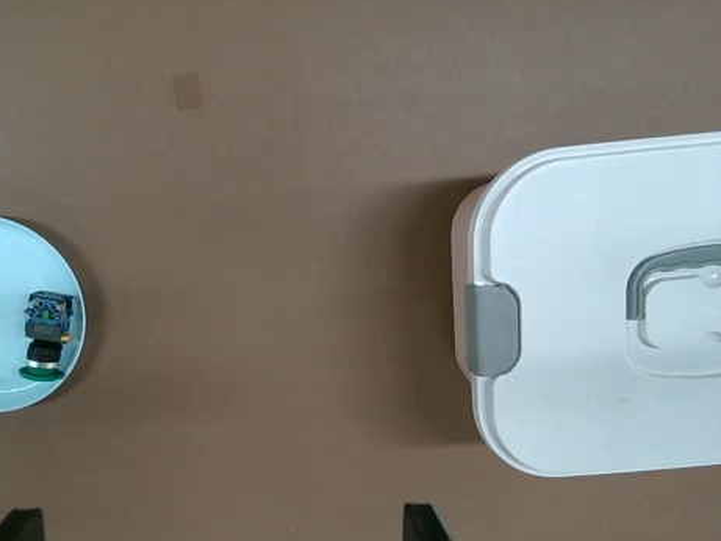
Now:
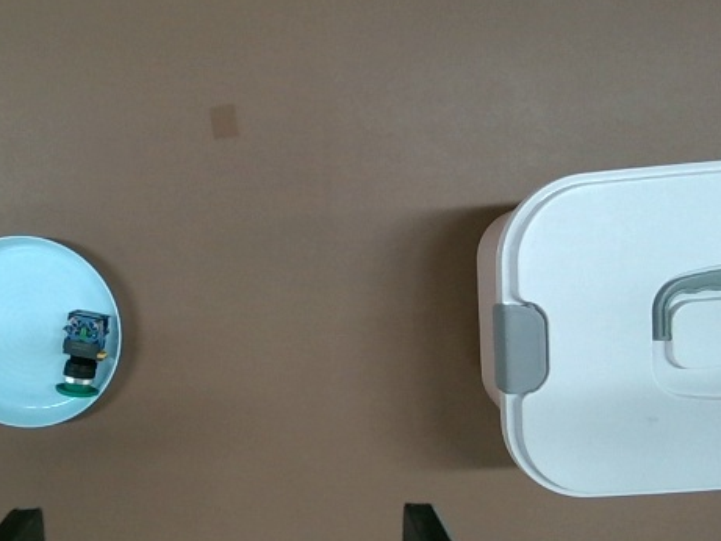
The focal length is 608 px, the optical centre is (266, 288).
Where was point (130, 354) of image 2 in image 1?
[96, 335]
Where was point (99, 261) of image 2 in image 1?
[60, 240]
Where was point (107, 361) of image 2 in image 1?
[71, 344]
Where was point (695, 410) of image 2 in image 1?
[667, 389]
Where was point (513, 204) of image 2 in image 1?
[489, 176]
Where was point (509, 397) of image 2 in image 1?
[480, 380]
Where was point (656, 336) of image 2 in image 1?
[629, 316]
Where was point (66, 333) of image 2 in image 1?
[27, 316]
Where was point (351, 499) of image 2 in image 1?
[324, 477]
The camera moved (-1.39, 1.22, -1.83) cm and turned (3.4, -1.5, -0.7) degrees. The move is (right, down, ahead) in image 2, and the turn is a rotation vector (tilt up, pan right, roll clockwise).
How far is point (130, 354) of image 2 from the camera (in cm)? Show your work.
Match in image 1: (96, 335)
Lens distortion: small
Corrected for the turn = (96, 335) rotated by (-3.4, 1.5, 0.7) degrees = (111, 369)
Disparity in x = 111 − 130 = -19 px
Pixels from centre = 111 − 266 = -155 px
Depth = (focal length × move right − pixels from centre × move ahead) ÷ disparity = (608 × (-1.39) − (-155) × (-1.83)) ÷ (-19) = (-845.12 − 283.65) ÷ (-19) = -1128.77 ÷ (-19) = 59.4 cm
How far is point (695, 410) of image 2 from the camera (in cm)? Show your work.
Match in image 1: (667, 389)
Lens distortion: small
Corrected for the turn = (667, 389) rotated by (-3.4, 1.5, 0.7) degrees = (694, 434)
Disparity in y = 434 − 410 = 24 px
Pixels from centre = 434 − 288 = 146 px
Depth = (focal length × move down − pixels from centre × move ahead) ÷ disparity = (608 × 1.22 − 146 × (-1.83)) ÷ 24 = (741.76 − (-267.18)) ÷ 24 = 1008.94 ÷ 24 = 42.0 cm
